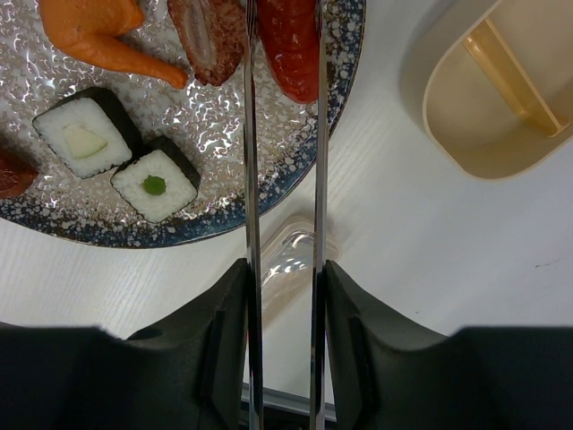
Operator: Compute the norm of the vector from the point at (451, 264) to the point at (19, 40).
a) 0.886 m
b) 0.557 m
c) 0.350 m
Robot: c
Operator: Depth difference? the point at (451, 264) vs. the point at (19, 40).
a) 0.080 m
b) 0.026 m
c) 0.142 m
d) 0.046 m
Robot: c
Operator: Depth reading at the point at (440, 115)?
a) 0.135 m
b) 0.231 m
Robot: b
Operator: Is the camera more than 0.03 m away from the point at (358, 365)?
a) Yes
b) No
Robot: a
